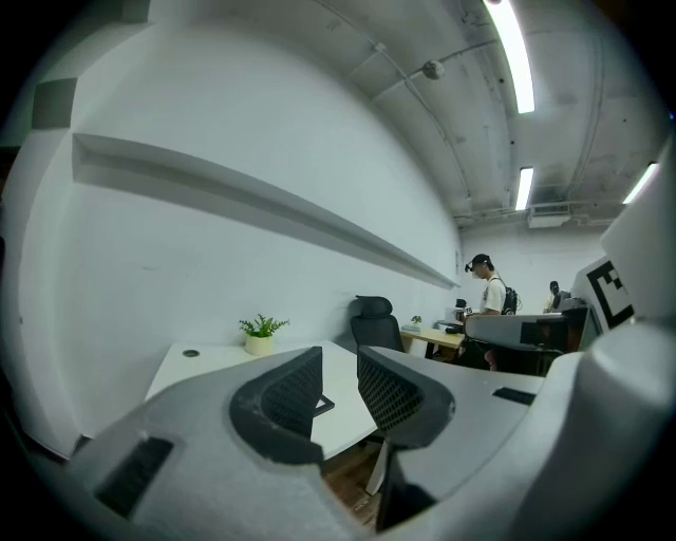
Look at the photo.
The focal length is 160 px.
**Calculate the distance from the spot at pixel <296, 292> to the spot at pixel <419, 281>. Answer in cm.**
Around 180.2 centimetres, point to point.

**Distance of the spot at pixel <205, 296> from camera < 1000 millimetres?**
yes

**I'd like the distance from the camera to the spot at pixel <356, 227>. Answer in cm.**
101.5 centimetres from the camera.

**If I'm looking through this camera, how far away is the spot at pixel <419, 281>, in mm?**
2051 millimetres.

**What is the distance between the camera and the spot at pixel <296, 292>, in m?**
Its depth is about 0.859 metres.

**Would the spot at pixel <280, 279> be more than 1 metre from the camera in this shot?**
no

